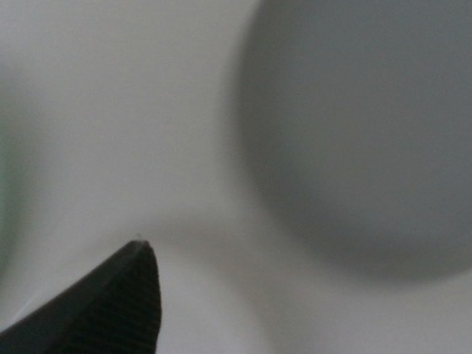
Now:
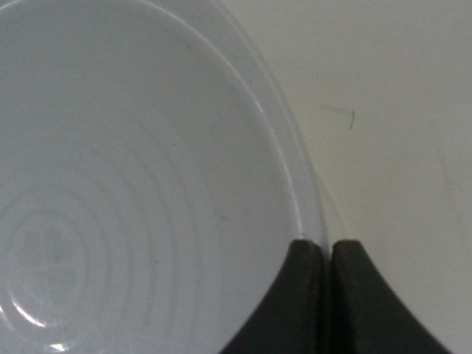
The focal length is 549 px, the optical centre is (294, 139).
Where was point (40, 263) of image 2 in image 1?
out of view
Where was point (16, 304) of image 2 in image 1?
out of view
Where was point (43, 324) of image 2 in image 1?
out of view
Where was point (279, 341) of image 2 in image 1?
on the gripper
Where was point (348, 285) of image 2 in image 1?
on the gripper
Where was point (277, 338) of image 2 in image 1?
on the gripper
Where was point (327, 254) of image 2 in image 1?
on the gripper
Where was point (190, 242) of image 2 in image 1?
out of view
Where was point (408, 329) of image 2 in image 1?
on the gripper
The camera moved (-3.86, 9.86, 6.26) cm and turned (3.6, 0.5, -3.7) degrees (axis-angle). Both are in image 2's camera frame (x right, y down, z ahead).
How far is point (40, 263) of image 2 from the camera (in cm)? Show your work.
In image 1: out of view, so can't triangulate
Depth ≈ 16.0 cm
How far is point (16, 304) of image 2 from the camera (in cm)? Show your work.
In image 1: out of view, so can't triangulate
Depth ≈ 16.1 cm
